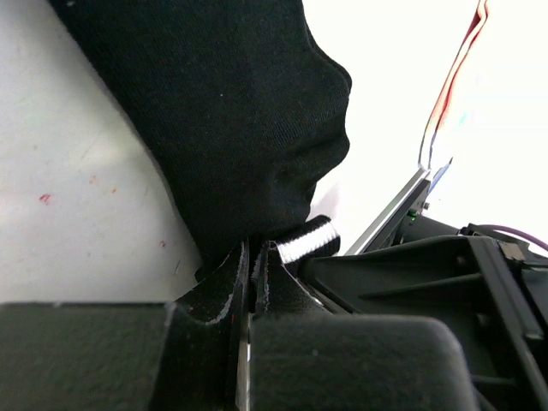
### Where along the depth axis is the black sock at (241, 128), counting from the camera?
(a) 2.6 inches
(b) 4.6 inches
(b) 4.6 inches

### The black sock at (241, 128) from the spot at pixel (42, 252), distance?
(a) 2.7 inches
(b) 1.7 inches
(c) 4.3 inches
(a) 2.7 inches

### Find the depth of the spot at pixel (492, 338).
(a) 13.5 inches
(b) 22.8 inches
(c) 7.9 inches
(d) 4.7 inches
(d) 4.7 inches

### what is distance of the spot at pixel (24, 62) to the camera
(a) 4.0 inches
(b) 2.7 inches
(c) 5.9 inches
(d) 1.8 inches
(b) 2.7 inches

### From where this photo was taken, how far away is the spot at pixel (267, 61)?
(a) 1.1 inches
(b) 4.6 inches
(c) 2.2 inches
(b) 4.6 inches

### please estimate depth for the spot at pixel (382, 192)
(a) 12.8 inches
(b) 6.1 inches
(a) 12.8 inches

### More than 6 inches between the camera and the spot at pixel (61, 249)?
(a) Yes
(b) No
(b) No

